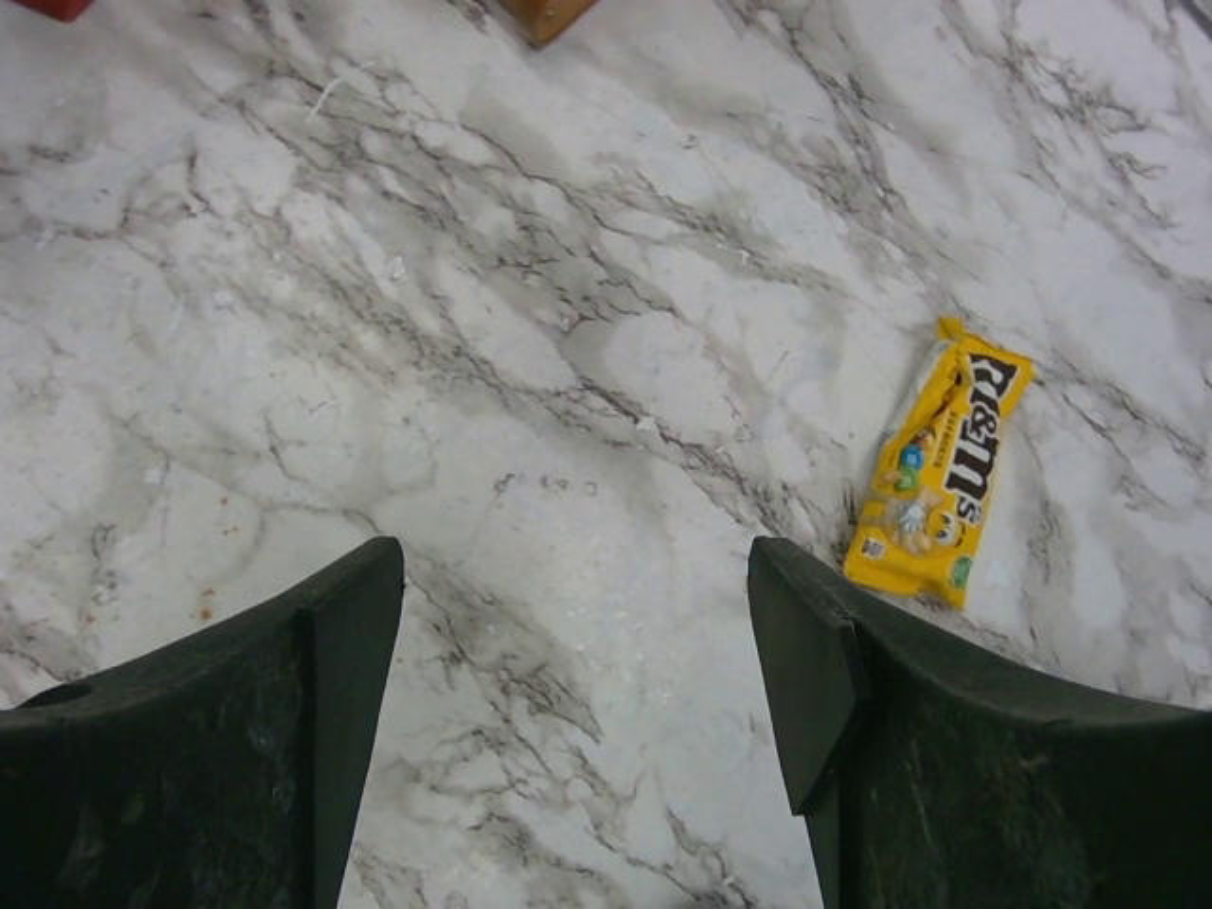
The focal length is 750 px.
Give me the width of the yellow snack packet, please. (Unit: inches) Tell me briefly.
Something like 2.0 in.

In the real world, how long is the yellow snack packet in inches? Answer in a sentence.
I'd say 4.9 in.

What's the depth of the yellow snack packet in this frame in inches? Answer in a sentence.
I'd estimate 12.3 in.

